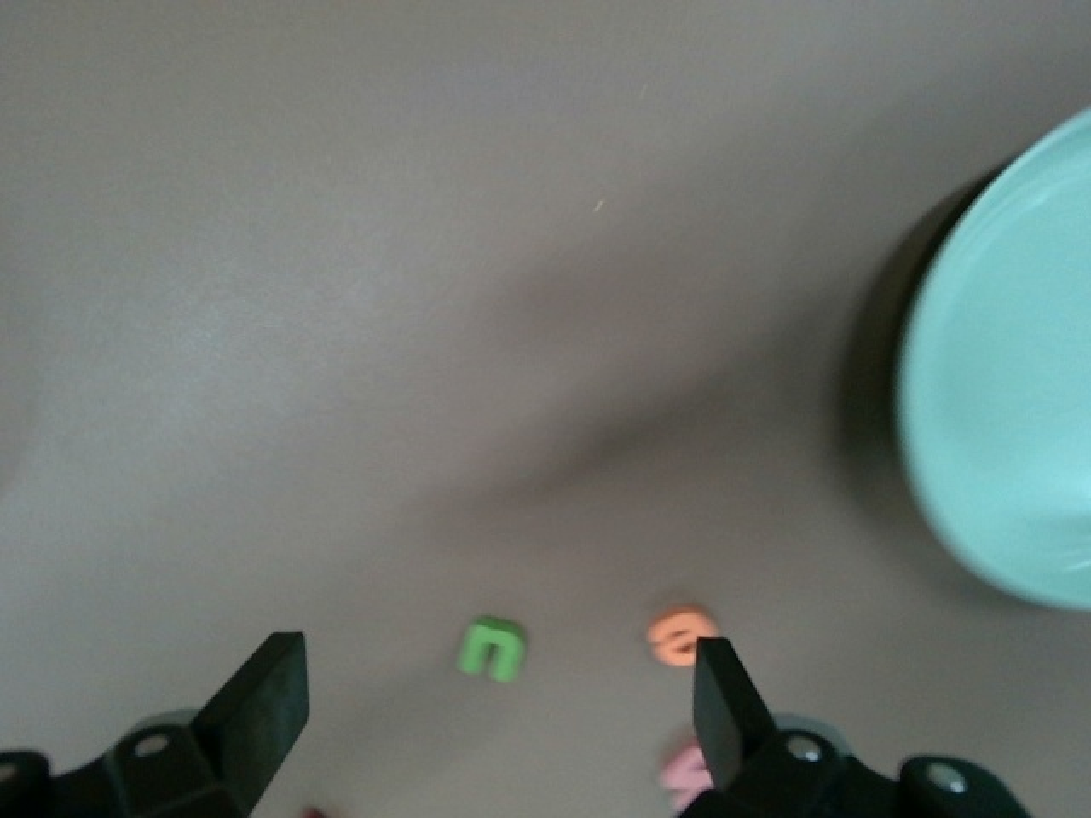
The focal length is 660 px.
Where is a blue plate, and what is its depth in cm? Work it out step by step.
Position in the image: (994, 367)
Endpoints: (992, 183), (992, 581)
Apparent span = 581 - 183 = 398 px
Actual span ~ 15.7 cm
Depth = focal length * actual span / apparent span = 660 * 15.7 / 398 = 26.0 cm
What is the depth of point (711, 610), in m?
0.290
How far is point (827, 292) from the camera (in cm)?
26.2
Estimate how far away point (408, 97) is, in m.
0.243
